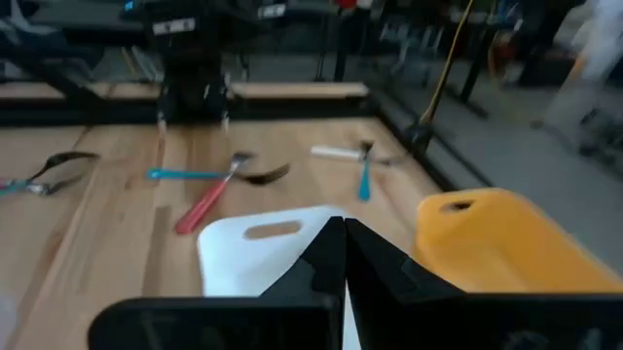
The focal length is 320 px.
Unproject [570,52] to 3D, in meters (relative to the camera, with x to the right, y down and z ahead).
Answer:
(3.024, -1.471, 3.728)

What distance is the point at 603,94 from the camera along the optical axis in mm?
3906

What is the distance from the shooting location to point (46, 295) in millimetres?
291

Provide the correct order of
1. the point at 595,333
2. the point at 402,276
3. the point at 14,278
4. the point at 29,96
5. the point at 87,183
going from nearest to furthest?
the point at 595,333, the point at 402,276, the point at 14,278, the point at 87,183, the point at 29,96

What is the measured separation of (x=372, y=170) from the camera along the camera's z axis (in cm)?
51.9

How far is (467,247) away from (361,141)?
0.271m

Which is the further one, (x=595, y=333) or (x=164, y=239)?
(x=164, y=239)

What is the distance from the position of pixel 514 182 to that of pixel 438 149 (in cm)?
55.6

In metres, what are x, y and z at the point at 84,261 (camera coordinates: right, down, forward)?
(-0.242, 0.088, 0.325)

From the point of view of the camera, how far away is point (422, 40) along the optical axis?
3.356 metres

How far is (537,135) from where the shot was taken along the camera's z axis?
9.178 ft

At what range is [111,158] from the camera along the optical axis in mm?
465

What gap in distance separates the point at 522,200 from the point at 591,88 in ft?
16.783

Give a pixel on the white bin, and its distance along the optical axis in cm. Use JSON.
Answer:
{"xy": [243, 255], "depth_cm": 30.6}

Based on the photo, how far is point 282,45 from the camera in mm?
3570

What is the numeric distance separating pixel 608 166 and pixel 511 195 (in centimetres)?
297.6

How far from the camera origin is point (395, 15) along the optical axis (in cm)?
208.9

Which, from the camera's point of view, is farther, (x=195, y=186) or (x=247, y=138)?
(x=247, y=138)
